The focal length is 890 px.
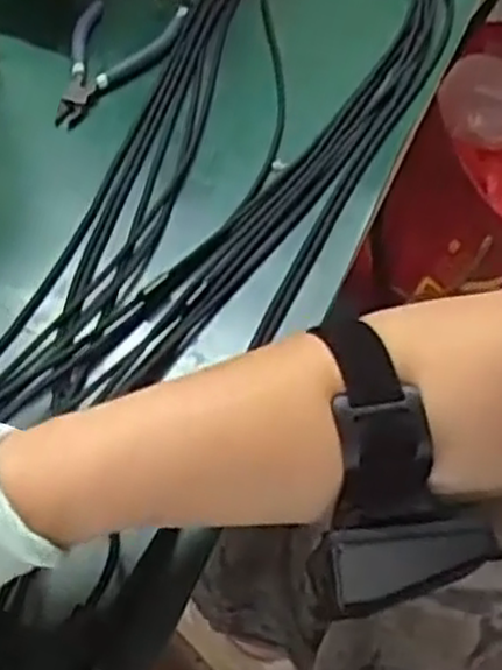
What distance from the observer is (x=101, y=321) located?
0.460 metres

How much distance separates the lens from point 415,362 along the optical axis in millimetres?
354

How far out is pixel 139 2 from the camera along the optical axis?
2.163ft

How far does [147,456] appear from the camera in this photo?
33.3 cm

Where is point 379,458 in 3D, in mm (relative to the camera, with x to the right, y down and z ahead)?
(49, 47, 342)

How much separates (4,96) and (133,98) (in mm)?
97

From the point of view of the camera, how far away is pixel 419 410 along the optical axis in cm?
34.6

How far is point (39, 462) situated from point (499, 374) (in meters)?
0.180

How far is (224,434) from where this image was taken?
344 millimetres

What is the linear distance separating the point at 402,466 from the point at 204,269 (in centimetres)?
18.7

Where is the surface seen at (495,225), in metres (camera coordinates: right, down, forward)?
(0.195, -0.087, 0.722)

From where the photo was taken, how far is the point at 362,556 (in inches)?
13.30

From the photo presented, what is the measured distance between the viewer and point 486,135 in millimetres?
867

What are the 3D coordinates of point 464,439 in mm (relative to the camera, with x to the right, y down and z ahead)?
(83, 41, 350)

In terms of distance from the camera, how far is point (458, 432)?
351mm
